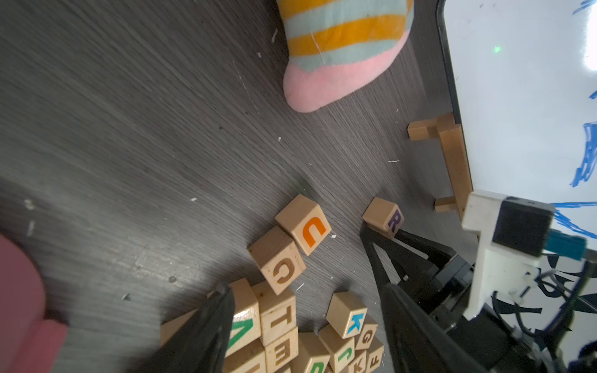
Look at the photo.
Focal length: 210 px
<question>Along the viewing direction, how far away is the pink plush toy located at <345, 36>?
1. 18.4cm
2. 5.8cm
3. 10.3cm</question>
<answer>3. 10.3cm</answer>
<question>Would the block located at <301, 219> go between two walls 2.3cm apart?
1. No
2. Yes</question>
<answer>1. No</answer>
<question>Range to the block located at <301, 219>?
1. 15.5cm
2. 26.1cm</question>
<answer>1. 15.5cm</answer>
